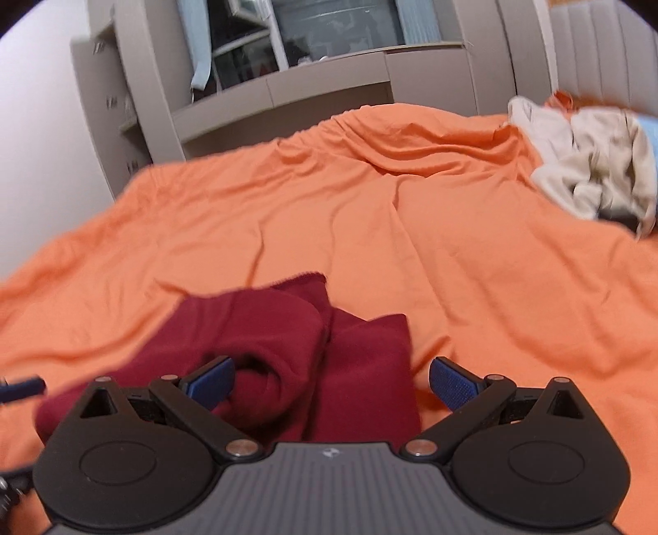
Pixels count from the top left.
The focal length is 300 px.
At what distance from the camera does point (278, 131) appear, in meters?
About 1.734 meters from the camera.
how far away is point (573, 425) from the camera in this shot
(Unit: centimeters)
It's roughly 5.1 centimeters from the lens.
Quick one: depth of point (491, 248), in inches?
That's 11.7 inches.
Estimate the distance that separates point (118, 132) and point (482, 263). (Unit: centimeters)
Looks like 243.6 centimeters.
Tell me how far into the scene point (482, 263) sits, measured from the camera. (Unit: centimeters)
It's roughly 29.2 centimeters from the lens.
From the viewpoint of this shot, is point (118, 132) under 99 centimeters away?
Nope.
